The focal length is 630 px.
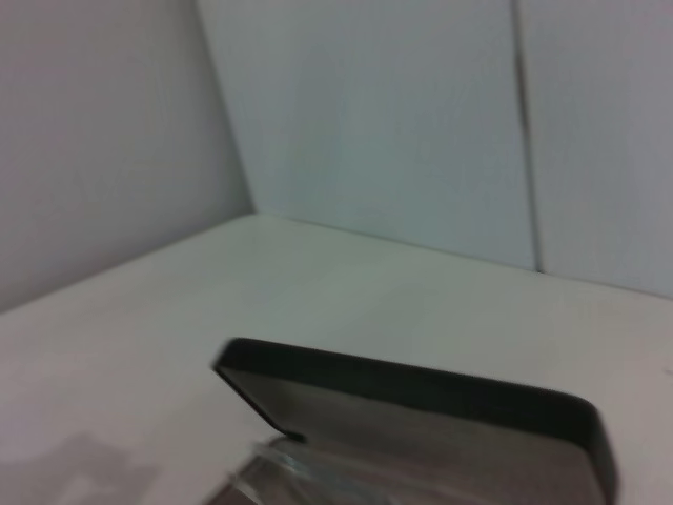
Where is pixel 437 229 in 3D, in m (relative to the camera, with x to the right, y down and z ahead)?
(0.079, -0.021, 0.531)

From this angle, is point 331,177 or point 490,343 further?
point 331,177

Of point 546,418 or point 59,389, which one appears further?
point 59,389

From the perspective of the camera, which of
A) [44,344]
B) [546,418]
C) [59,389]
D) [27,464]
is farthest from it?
[44,344]

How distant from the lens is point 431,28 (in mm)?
449

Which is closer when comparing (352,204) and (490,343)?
(490,343)

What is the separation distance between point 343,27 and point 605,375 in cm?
33.5

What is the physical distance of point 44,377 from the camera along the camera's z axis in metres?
0.467

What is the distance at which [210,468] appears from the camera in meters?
0.324

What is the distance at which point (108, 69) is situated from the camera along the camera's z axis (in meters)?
0.651

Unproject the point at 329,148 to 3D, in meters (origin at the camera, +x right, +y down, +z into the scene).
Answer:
(-0.013, -0.100, 0.599)

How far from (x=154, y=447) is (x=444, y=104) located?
30.2 cm

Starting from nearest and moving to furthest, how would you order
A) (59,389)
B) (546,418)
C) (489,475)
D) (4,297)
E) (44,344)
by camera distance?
1. (546,418)
2. (489,475)
3. (59,389)
4. (44,344)
5. (4,297)

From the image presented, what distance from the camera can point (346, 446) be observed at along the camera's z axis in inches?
11.55

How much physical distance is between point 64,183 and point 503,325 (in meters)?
0.469

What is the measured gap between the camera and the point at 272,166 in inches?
27.25

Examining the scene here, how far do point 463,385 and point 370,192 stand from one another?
378 millimetres

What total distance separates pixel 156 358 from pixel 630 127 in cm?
34.6

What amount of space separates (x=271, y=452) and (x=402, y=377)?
114mm

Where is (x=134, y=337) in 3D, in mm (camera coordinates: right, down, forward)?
(-165, 65, 504)

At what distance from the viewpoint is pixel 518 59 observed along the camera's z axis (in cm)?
40.5

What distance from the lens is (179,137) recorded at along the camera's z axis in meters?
0.710

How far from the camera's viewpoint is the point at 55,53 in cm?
61.9
